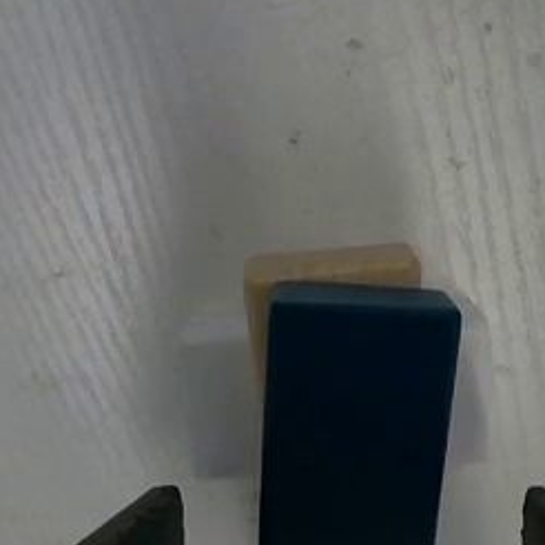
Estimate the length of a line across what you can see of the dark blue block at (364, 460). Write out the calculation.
True size ≈ 2.9 cm
Edges: (261, 455), (443, 465)
Apparent size = √((443 - 261)² + (465 - 455)²) = 182 px
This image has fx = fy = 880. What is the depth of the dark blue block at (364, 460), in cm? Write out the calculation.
Depth = focal length · true size / apparent size = 880 · 2.9 / 182 = 14.0 cm
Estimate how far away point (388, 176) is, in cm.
16.5
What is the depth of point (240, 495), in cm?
18.6
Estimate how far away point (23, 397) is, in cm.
17.4
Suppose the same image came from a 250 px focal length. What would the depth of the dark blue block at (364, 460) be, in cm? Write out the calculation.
Depth = focal length · true size / apparent size = 250 · 2.9 / 182 = 4.0 cm
